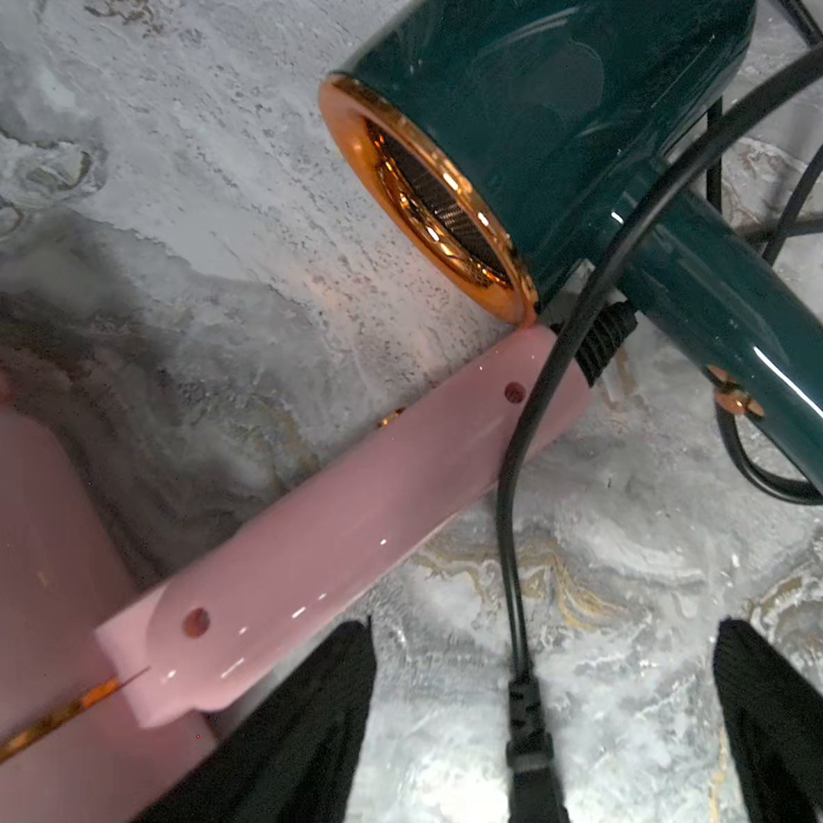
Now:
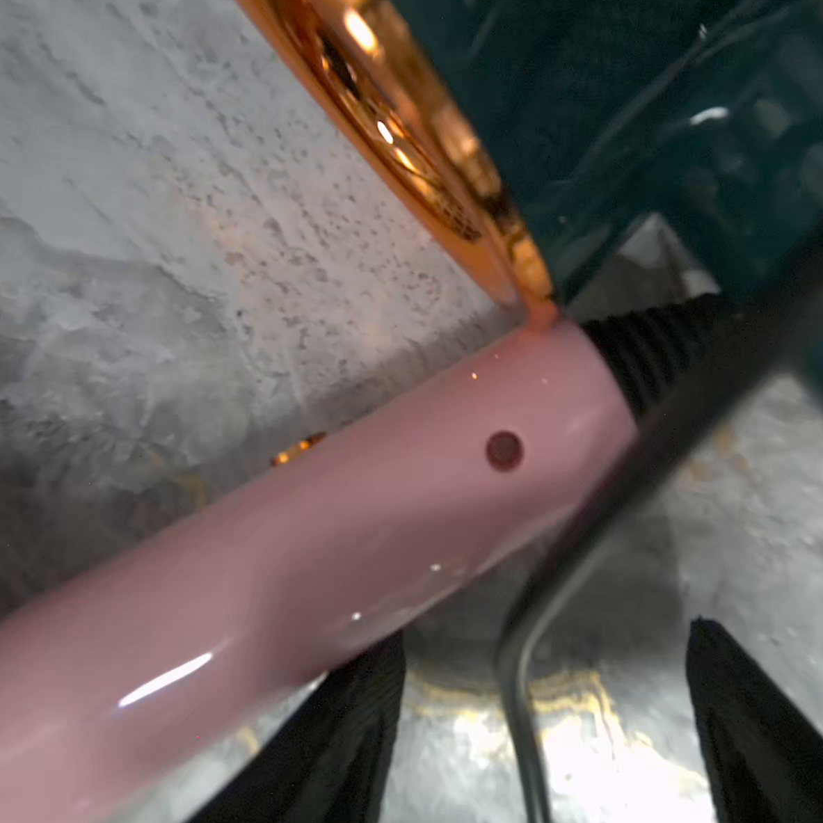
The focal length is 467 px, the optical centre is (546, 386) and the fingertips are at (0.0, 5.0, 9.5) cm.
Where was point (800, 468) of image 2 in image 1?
[677, 403]
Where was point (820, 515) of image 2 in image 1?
[692, 433]
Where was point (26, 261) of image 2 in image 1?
[183, 282]
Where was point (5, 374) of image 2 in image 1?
[165, 353]
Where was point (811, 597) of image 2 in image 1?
[689, 486]
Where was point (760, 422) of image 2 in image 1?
[651, 375]
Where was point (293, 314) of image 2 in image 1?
[355, 313]
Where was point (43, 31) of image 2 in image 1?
[201, 145]
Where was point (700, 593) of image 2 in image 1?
[618, 485]
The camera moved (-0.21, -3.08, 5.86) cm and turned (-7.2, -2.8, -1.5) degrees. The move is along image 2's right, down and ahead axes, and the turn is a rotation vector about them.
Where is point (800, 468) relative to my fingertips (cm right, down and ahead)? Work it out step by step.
In image 1: (677, 403)
Lens distortion: small
With the camera's turn undone = (677, 403) rotated by (7.2, 2.8, 1.5) degrees = (703, 348)
Parallax in y = 348 - 468 = -120 px
Pixels from centre = 348 - 386 = -38 px
Depth = (focal length · move down - pixels from centre · move ahead) / parallax = (467 · (-3.08) - (-38) · 5.86) / (-120) = (-1438.36 - (-222.68)) / (-120) = -1215.68 / (-120) = 10.1 cm
Right of the camera = (x - centre x) · depth / focal length = (800 - 546) · 10.1 / 467 = 5.5 cm
Down from the camera = (y - centre y) · depth / focal length = (468 - 386) · 10.1 / 467 = 1.8 cm
Offset = (right, down, depth) - fingertips = (5.5, 1.8, 10.1) - (0.0, 5.0, 9.5) = (5.5, -3.2, 0.6) cm
Would the fingertips close on that exact spot? no
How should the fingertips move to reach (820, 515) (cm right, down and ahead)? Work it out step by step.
In image 1: (692, 433)
Lens distortion: small
With the camera's turn undone = (692, 433) rotated by (7.2, 2.8, 1.5) degrees = (716, 379)
Parallax in y = 379 - 515 = -136 px
Pixels from centre = 379 - 386 = -7 px
Depth = (focal length · move down - pixels from centre · move ahead) / parallax = (467 · (-3.08) - (-7) · 5.86) / (-136) = (-1438.36 - (-41.02)) / (-136) = -1397.34 / (-136) = 10.3 cm
Right of the camera ≈ 6.1 cm
Down from the camera ≈ 2.7 cm
Offset = (right, down, depth) - fingertips = (6.1, 2.7, 10.3) - (0.0, 5.0, 9.5) = (6.1, -2.3, 0.8) cm
Would the fingertips close on that exact spot? no
